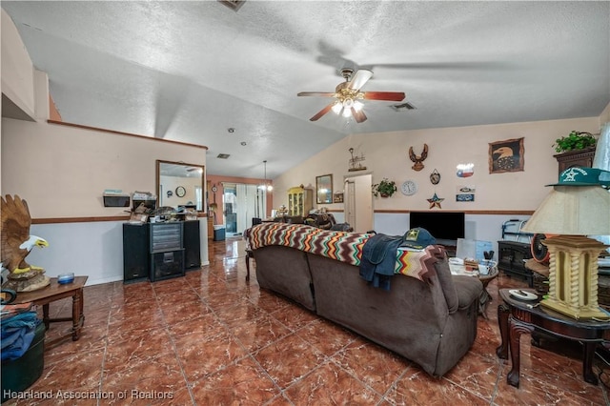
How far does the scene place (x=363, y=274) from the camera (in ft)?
5.41

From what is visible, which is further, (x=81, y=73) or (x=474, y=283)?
(x=81, y=73)

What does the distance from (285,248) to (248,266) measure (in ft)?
4.09

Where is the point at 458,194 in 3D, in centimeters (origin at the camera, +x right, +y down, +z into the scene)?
(309, -16, 455)

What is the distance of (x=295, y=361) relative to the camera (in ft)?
5.63

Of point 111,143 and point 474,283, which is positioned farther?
point 111,143

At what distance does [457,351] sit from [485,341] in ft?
1.93

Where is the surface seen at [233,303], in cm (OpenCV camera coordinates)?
(-87, 121, 274)

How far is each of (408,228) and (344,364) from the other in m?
4.03

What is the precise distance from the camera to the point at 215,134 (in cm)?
522

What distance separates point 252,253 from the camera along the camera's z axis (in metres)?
3.33

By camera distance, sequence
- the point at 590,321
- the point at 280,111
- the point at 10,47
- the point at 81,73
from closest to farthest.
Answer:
the point at 590,321 < the point at 10,47 < the point at 81,73 < the point at 280,111

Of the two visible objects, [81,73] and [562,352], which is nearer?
[562,352]

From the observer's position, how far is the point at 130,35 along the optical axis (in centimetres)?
239

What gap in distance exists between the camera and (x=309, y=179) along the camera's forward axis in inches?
291

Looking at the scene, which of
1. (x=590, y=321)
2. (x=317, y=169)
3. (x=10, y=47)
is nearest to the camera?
(x=590, y=321)

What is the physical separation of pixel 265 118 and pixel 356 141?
2.51 meters

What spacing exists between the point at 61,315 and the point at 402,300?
136 inches

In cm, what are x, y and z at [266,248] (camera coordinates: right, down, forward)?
(-48, 56, 280)

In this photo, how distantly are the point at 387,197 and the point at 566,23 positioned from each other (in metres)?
3.79

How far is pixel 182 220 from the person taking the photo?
397cm

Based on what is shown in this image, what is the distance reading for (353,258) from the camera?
1777mm

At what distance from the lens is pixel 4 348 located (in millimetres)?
1270
